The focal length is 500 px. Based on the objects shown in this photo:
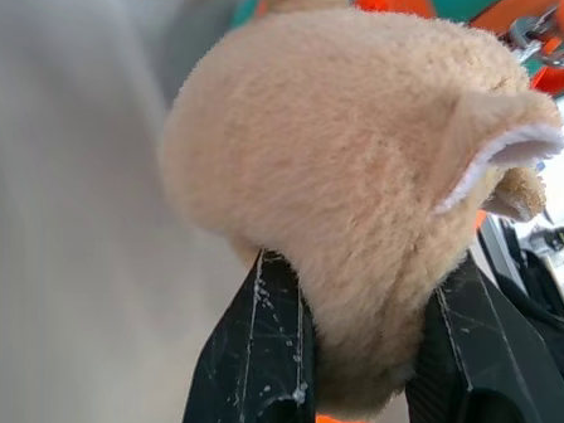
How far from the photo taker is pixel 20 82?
15.0 cm

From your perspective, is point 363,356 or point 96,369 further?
point 96,369

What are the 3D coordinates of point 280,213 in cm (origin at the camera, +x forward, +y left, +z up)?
(7.2, 0.0, 0.0)

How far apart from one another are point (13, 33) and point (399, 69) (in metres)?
0.134

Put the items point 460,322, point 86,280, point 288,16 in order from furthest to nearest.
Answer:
point 86,280, point 288,16, point 460,322

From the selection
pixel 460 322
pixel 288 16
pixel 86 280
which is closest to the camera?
pixel 460 322

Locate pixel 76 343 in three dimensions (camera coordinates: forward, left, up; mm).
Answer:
(129, 53, -34)

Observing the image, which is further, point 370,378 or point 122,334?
point 122,334

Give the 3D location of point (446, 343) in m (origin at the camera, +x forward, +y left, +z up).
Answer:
(0.060, -0.020, -0.016)

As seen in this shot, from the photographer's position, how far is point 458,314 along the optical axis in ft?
0.202

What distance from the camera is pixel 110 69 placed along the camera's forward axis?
0.185 metres

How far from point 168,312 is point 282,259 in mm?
96

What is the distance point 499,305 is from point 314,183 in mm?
29

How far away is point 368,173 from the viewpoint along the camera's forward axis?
0.066 metres

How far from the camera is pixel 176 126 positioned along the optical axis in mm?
96

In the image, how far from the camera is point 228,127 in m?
0.083

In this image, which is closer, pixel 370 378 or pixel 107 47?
pixel 370 378

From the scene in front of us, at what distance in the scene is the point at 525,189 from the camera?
0.084 meters

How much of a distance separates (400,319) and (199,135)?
47 mm

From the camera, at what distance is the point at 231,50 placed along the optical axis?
0.097m

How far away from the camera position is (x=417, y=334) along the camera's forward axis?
2.63 inches

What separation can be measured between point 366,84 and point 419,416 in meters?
0.047
